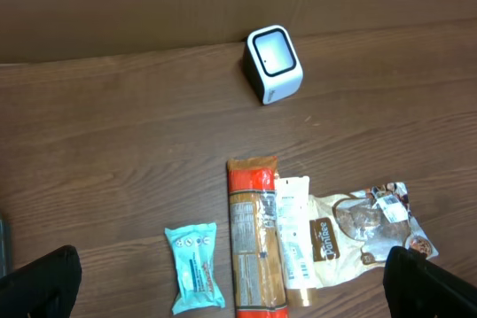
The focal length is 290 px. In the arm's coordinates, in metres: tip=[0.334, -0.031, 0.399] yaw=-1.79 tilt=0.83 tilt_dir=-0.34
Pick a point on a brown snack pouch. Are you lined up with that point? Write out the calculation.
Brown snack pouch: pixel (257, 266)
Spot straight below the gripper: (194, 266)
Offset right in the picture ≈ 0.098 m
Offset up in the picture ≈ 0.002 m
Picture right, in the arm's axes = (cos(yaw), sin(yaw)) = (cos(-1.79), sin(-1.79)) = (-0.217, -0.976)
Picture up, in the arm's axes = (-sin(yaw), cos(yaw)) = (0.976, -0.217)
Move = offset right × picture right + offset up × picture up = 0.098 × (-0.217, -0.976) + 0.002 × (0.976, -0.217) = (-0.019, -0.096) m
New position = tip + move = (0.334, -0.031) + (-0.019, -0.096) = (0.315, -0.127) m
Distance to move = √((-0.019)² + (-0.096)²) = 0.098 m
Lined up (within 0.02 m)? 0.098 ≥ 0.02, so no
